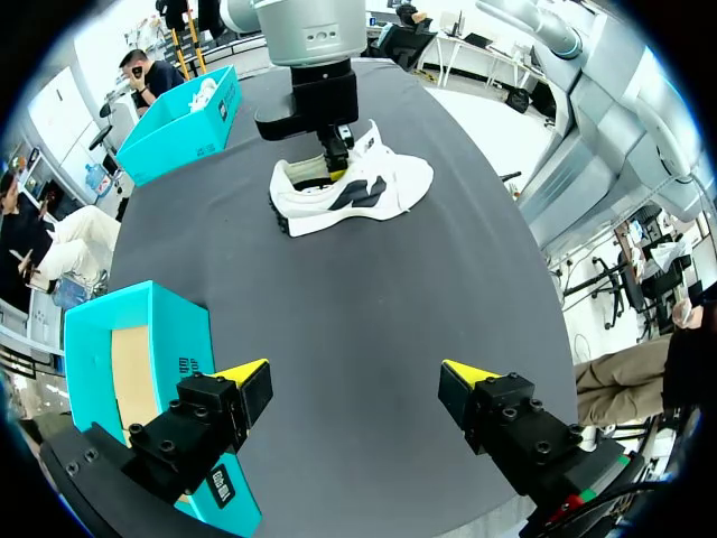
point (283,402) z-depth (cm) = 28.5
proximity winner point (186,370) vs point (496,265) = point (186,370)
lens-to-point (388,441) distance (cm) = 27.3
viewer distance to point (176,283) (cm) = 33.5
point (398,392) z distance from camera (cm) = 30.1
